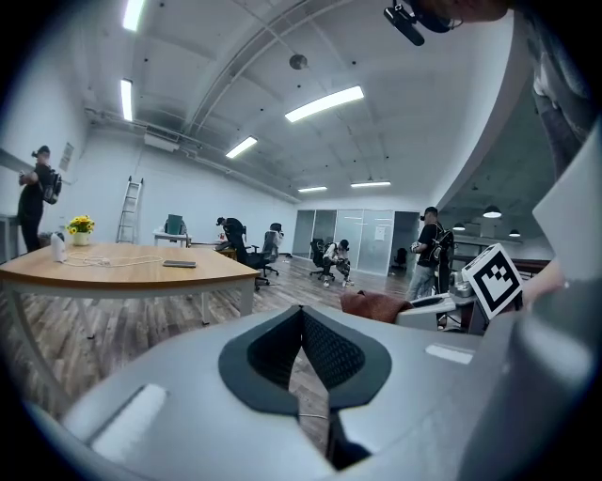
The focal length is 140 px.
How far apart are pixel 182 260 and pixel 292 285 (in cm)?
227.4

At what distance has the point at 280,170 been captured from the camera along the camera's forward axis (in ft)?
18.03

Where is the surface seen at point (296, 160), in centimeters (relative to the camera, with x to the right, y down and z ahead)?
(-9.5, -277.9, 465.7)

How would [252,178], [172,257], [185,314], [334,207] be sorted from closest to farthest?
[172,257] → [185,314] → [252,178] → [334,207]

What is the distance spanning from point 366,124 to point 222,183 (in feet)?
14.52

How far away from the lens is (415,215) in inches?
165.67

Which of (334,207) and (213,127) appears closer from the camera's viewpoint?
(213,127)

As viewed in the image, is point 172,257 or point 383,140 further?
point 383,140

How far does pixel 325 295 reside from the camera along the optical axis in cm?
239.4

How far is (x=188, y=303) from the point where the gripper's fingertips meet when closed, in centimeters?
195.9

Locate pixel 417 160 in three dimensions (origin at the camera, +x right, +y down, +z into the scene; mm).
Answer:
(3510, -2340, 3194)

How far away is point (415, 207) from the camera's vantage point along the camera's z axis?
399.8cm

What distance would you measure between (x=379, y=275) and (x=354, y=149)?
13.727ft

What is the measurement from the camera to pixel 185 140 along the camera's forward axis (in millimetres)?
2590

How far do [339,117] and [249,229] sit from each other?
14.506 feet

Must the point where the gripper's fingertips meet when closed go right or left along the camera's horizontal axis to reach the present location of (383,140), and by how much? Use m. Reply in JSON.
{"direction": "right", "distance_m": 2.172}

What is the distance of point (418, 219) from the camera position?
4.03 metres

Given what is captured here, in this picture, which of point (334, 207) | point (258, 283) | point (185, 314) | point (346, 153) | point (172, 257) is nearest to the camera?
point (172, 257)

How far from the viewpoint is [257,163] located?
15.157ft

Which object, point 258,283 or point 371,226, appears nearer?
point 258,283

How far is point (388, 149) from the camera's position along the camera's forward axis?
3.23 metres

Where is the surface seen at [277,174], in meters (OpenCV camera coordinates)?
(-0.895, -2.565, 5.344)

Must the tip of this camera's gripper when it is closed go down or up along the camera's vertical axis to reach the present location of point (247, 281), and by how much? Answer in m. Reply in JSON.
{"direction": "down", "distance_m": 0.169}

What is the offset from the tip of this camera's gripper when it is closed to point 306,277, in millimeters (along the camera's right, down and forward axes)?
(158, 923, 3322)

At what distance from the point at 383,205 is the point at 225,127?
5.58 metres

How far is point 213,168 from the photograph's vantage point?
3.82 meters

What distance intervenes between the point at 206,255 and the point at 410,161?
17.553 ft
